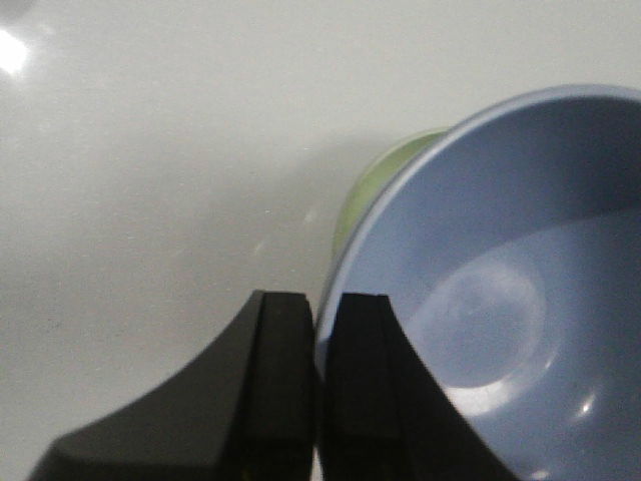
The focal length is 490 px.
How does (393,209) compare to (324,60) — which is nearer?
(393,209)

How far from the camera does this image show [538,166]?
0.151 meters

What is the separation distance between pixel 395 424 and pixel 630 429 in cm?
12.6

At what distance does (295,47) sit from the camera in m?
0.304

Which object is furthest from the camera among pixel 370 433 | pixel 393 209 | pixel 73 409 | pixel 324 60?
pixel 324 60

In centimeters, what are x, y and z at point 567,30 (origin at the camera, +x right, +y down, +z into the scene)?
(17.2, -13.1, 34.6)

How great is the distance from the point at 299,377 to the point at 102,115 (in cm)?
24.1

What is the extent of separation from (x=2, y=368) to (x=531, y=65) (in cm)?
36.6

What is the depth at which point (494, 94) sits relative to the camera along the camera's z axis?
32.9cm

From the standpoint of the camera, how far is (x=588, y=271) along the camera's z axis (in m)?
0.168

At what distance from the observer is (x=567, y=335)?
0.171m

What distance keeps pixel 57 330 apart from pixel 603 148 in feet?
0.864

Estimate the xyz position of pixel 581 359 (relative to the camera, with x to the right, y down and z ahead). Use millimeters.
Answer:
(89, 48, 169)

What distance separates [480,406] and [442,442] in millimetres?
111

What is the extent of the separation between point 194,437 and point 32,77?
0.272m

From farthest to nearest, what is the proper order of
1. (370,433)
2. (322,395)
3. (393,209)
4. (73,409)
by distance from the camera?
1. (73,409)
2. (393,209)
3. (322,395)
4. (370,433)

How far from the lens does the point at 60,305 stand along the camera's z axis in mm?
264

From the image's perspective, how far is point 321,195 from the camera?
295 mm

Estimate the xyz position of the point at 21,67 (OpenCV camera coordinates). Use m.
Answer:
(-0.164, -0.082, 0.271)

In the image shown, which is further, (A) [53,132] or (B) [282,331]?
(A) [53,132]

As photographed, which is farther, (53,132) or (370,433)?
(53,132)

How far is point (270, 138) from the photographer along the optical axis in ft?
0.965

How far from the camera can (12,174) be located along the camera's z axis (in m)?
0.264
